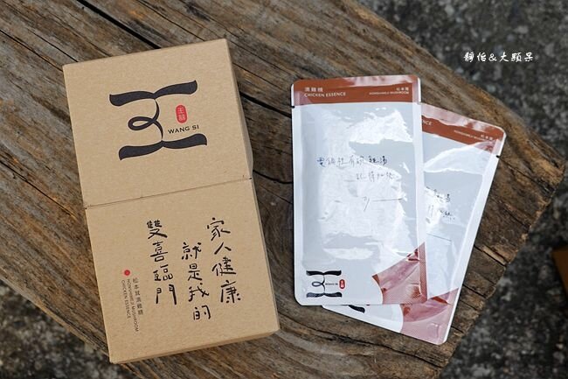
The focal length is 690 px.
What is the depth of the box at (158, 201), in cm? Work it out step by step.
Opposite edges: (146, 51), (195, 348)
True size: about 21.5 cm
Size in pixels = sqrt((195 - 146)^2 + (348 - 51)^2) = 301 px
Depth = focal length * true size / size in pixels = 690 * 21.5 / 301 = 49.3 cm
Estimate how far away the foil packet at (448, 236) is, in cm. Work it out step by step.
Opposite edges: (453, 112), (383, 328)
True size: about 17.2 cm
Size in pixels = sqrt((453 - 383)^2 + (328 - 112)^2) = 227 px
Depth = focal length * true size / size in pixels = 690 * 17.2 / 227 = 52.3 cm
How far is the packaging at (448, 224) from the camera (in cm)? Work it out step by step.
Opposite edges: (453, 112), (383, 328)
True size: about 17.2 cm
Size in pixels = sqrt((453 - 383)^2 + (328 - 112)^2) = 227 px
Depth = focal length * true size / size in pixels = 690 * 17.2 / 227 = 52.3 cm
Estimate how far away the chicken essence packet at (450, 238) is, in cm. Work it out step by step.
Opposite edges: (453, 112), (383, 328)
True size: about 17.2 cm
Size in pixels = sqrt((453 - 383)^2 + (328 - 112)^2) = 227 px
Depth = focal length * true size / size in pixels = 690 * 17.2 / 227 = 52.3 cm
